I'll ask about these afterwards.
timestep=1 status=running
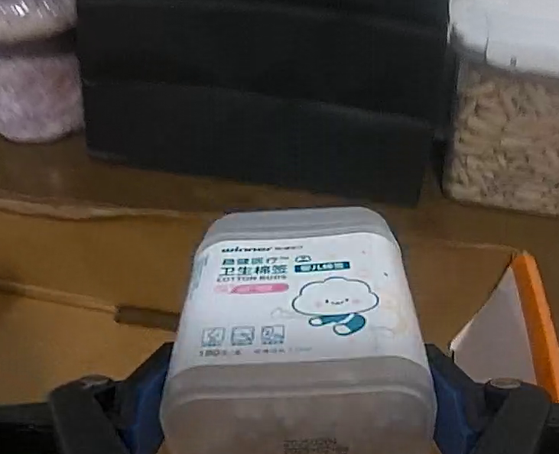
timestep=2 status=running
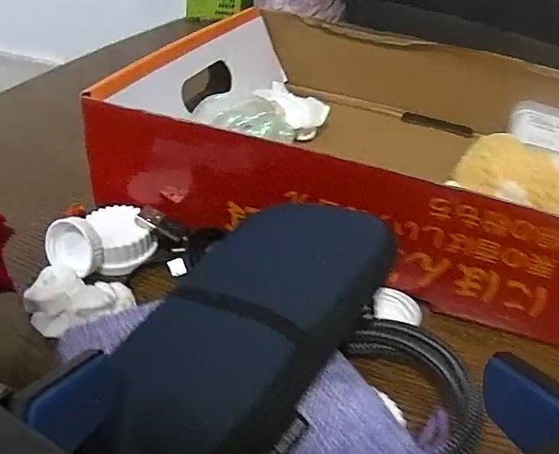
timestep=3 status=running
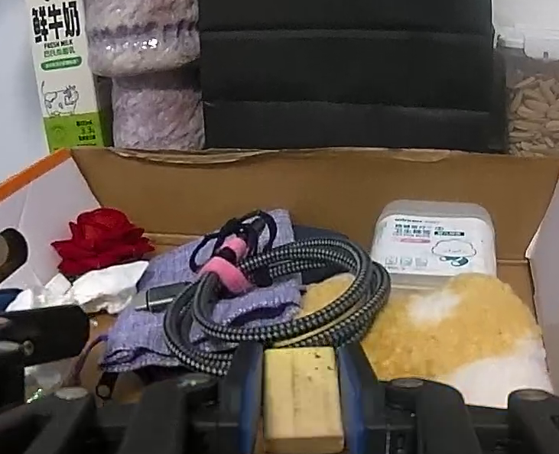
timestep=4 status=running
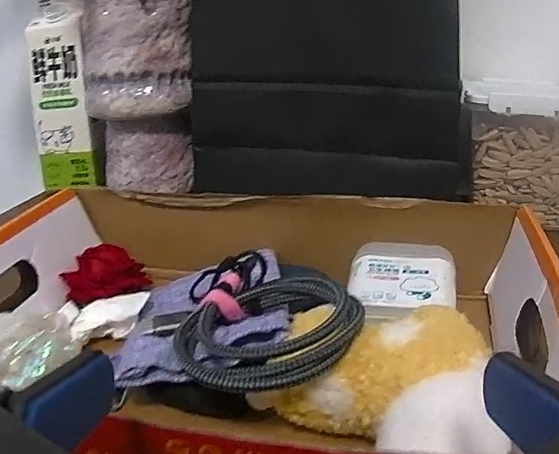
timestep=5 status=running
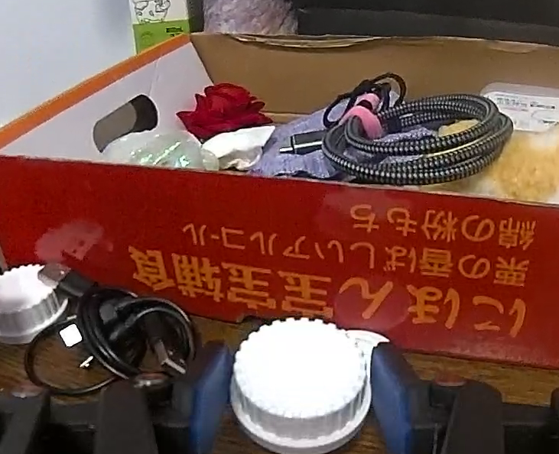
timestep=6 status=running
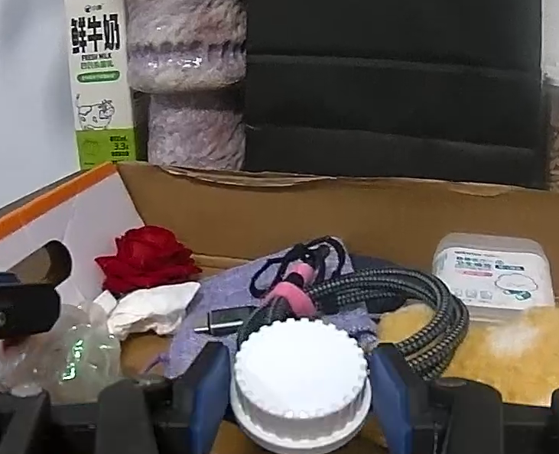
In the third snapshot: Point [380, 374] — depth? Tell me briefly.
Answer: Around 7.5 inches.
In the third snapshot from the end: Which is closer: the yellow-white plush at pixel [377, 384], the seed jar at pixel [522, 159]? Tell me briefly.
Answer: Going with the yellow-white plush.
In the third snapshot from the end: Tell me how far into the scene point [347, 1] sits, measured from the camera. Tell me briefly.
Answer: About 18.2 inches from the camera.
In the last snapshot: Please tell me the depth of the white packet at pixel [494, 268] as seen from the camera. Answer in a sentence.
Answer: It's about 10.6 inches away.
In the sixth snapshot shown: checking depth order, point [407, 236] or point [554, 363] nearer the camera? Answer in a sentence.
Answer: That would be point [554, 363].
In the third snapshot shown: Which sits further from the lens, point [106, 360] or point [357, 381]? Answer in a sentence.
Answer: The farther one is point [106, 360].
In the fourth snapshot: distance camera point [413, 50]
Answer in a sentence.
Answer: I'd estimate 17.9 inches.
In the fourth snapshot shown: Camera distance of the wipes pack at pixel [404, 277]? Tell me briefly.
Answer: About 12.5 inches from the camera.
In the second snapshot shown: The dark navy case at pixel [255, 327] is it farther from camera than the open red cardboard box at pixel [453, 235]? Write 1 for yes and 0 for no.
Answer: 0
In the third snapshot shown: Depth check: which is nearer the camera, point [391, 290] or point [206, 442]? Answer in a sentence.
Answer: The closer one is point [206, 442].
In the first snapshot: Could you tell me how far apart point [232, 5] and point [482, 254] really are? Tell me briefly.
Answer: Somewhere around 8.6 inches.
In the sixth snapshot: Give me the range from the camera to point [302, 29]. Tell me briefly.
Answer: Approximately 18.2 inches.
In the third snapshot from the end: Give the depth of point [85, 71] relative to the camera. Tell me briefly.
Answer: 22.2 inches or so.
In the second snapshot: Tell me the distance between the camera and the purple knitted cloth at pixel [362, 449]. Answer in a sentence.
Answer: I'd estimate 6.5 inches.
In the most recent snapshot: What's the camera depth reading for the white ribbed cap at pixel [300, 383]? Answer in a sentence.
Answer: I'd estimate 5.3 inches.
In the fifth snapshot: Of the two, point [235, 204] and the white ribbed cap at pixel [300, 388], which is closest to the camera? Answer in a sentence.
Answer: The white ribbed cap at pixel [300, 388] is in front.
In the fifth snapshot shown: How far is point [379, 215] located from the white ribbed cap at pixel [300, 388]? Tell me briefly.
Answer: Around 2.6 inches.
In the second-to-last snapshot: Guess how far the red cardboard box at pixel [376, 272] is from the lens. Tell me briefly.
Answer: Somewhere near 7.5 inches.
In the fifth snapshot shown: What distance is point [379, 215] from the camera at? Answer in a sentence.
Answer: I'd estimate 6.9 inches.
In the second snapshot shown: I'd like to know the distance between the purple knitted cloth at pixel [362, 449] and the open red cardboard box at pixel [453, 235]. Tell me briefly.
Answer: 4.1 inches
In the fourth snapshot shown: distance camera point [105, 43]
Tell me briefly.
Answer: Depth: 20.9 inches.
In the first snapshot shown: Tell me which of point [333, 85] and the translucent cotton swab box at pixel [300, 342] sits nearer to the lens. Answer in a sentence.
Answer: That would be the translucent cotton swab box at pixel [300, 342].
